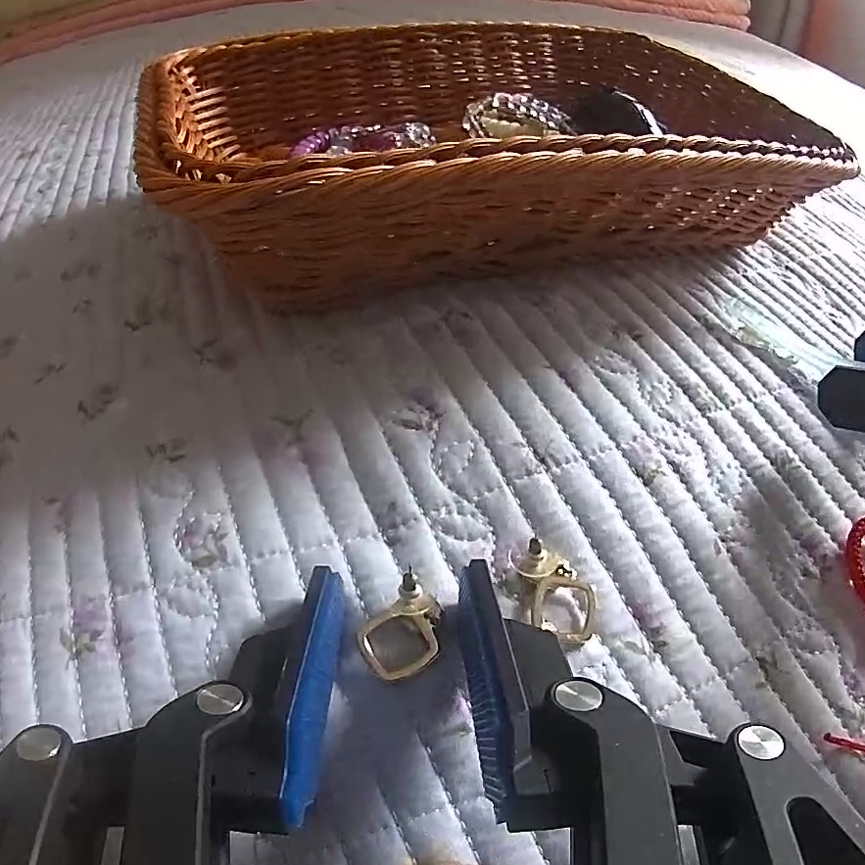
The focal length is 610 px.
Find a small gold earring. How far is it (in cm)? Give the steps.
Position in the image: (414, 608)
Edges: (379, 612), (436, 657)
Size in pixels = √((436 − 379)² + (657 − 612)²) = 73 px
Physical size ≈ 1.5 cm
Depth = focal length × physical size / size in pixels = 610 × 1.5 / 73 = 12.5 cm
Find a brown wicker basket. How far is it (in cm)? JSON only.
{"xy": [311, 232], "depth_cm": 14.8}
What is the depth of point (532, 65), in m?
0.289
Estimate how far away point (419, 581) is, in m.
0.129
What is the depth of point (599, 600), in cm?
12.7
